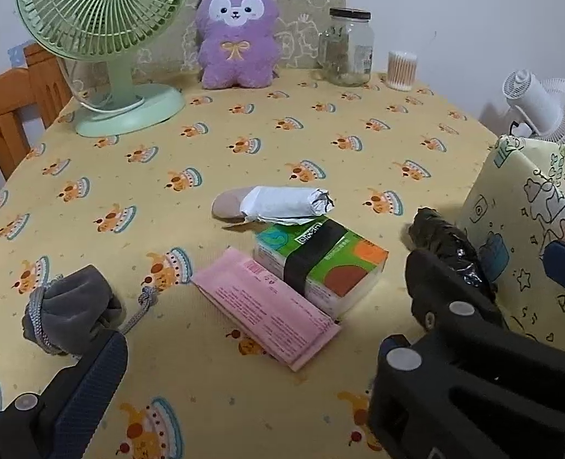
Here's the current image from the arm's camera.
- Estimate how far from the lens the green tissue pack at (321, 266) is.
- 20.0 centimetres
- What's the as-the-crow-flies distance from the point at (377, 101) to the cotton-swab tub at (403, 69)?
- 12.1 centimetres
- what is distance of the patterned yellow box at (520, 241) to the camera
- 17.4 centimetres
